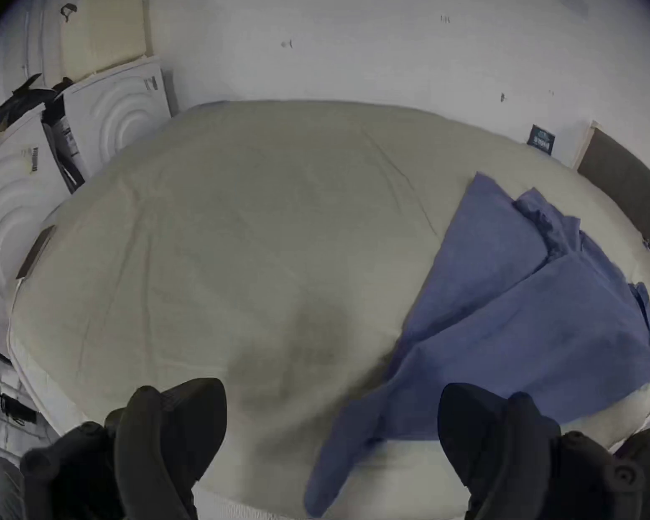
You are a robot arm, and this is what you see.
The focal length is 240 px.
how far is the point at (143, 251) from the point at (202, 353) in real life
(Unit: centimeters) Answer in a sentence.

Measured point to point, the point at (202, 353) and the point at (143, 251) are 17.9 cm apart.

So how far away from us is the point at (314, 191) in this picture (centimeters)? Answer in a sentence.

Relative to the camera, the point at (314, 191) sits at a depth of 32.0 cm.

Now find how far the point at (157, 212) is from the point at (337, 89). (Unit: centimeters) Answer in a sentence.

The distance from the point at (337, 89) to the point at (157, 212) is 94.2 cm.

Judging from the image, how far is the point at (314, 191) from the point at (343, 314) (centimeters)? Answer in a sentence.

From the point at (314, 191) to the point at (343, 314) it is 18.9 cm.

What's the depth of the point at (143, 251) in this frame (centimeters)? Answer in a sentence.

From the look of it, the point at (143, 251) is 25.0 cm from the camera.

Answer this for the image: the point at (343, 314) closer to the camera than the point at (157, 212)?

yes

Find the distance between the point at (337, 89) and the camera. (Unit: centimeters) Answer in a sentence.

The camera sees the point at (337, 89) at a depth of 87.9 cm.

